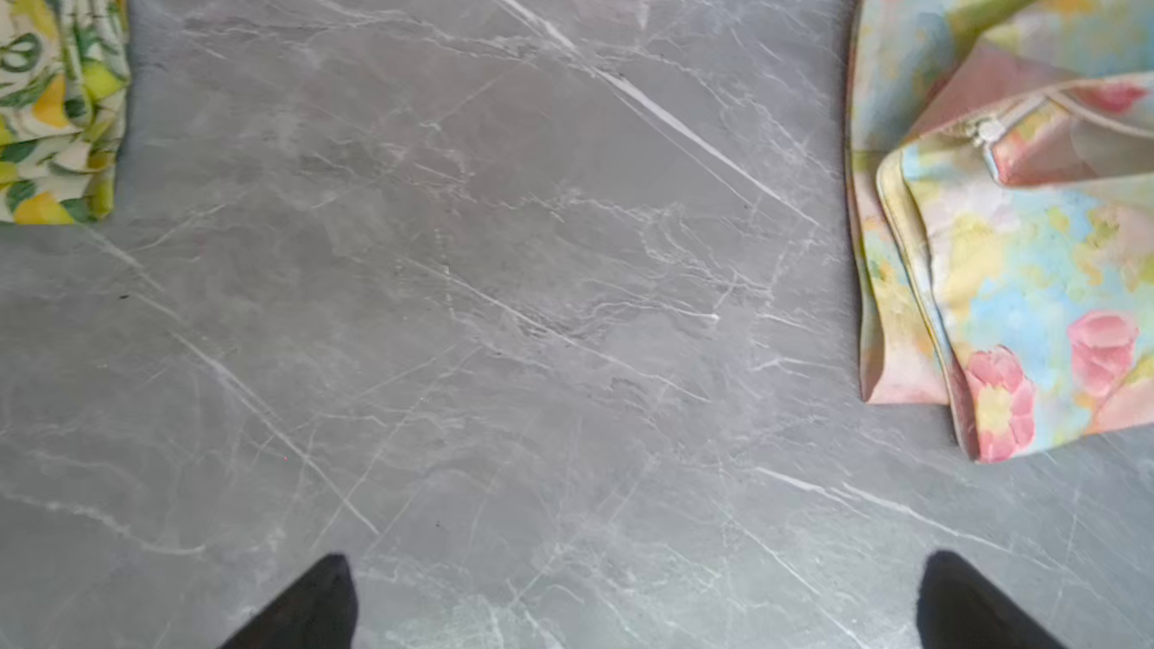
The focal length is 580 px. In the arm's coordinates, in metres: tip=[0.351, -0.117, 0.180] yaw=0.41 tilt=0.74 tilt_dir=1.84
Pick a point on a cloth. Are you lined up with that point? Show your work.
Cloth: pixel (1051, 76)
Where the gripper would land if lowered straight down: (596, 485)
Offset right in the image ≈ 0.196 m
Offset up in the image ≈ 0.165 m
Image right, in the arm's axes = (cos(yaw), sin(yaw)) = (cos(0.41), sin(0.41)) = (0.917, 0.399)
Image up, in the arm's axes = (-sin(yaw), cos(yaw)) = (-0.399, 0.917)
Move = offset right · image right + offset up · image up = 0.196 · (0.917, 0.399) + 0.165 · (-0.399, 0.917) = (0.114, 0.230) m
Target = tip + move = (0.351, -0.117) + (0.114, 0.230) = (0.465, 0.113) m
Length of the move = √(0.114² + 0.230²) = 0.257 m
Lined up (within 0.02 m)? 0.257 ≥ 0.02, so no
